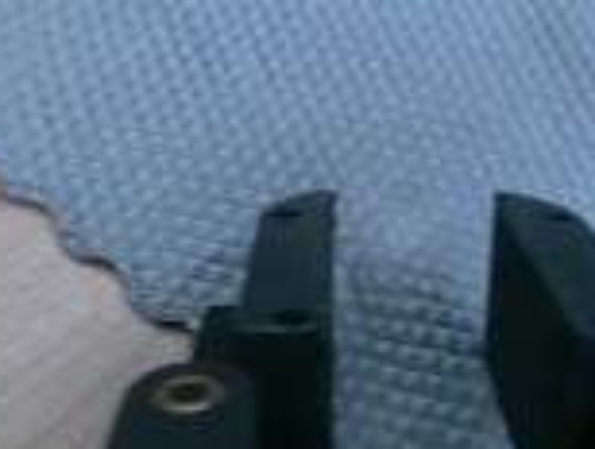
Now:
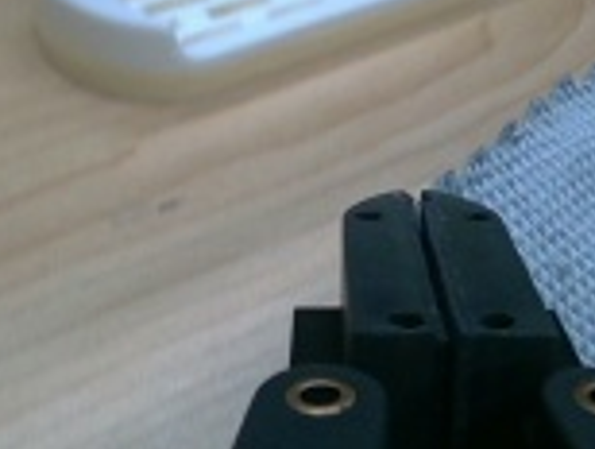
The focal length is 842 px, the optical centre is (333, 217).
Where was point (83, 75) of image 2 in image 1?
out of view
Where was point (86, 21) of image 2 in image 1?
out of view
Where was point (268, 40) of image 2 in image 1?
out of view
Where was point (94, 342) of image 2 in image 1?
out of view
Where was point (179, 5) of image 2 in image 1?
out of view
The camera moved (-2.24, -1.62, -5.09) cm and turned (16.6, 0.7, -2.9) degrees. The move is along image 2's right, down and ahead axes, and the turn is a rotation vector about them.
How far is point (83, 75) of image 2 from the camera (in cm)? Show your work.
Same point in image 1: out of view, so can't triangulate
Depth by eye ≈ 22.5 cm
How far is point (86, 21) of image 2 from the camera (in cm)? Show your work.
Same point in image 1: out of view, so can't triangulate
Depth by eye ≈ 21.3 cm
